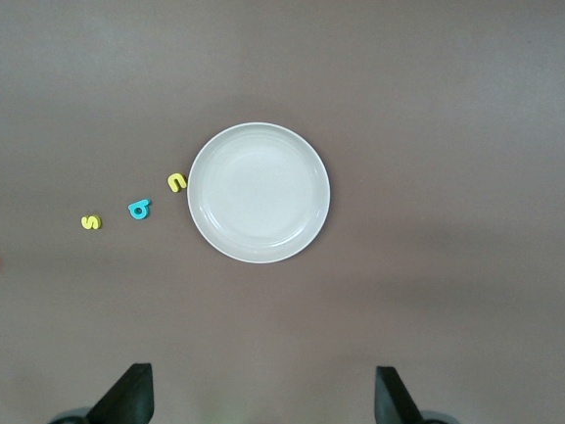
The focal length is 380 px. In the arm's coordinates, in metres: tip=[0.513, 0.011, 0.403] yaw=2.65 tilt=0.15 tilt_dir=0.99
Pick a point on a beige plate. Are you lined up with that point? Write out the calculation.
Beige plate: at (258, 191)
Spot straight below the gripper: (285, 205)
Offset right in the picture ≈ -0.038 m
Offset up in the picture ≈ 0.020 m
Picture right, in the arm's axes = (cos(yaw), sin(yaw)) = (cos(2.65), sin(2.65)) = (-0.882, 0.472)
Picture up, in the arm's axes = (-sin(yaw), cos(yaw)) = (-0.472, -0.882)
Move = offset right × picture right + offset up × picture up = -0.038 × (-0.882, 0.472) + 0.020 × (-0.472, -0.882) = (0.024, -0.036) m
New position = tip + move = (0.513, 0.011) + (0.024, -0.036) = (0.537, -0.025) m
Distance to move = √(0.024² + (-0.036)²) = 0.043 m
Lined up (within 0.02 m)? 0.043 ≥ 0.02, so no
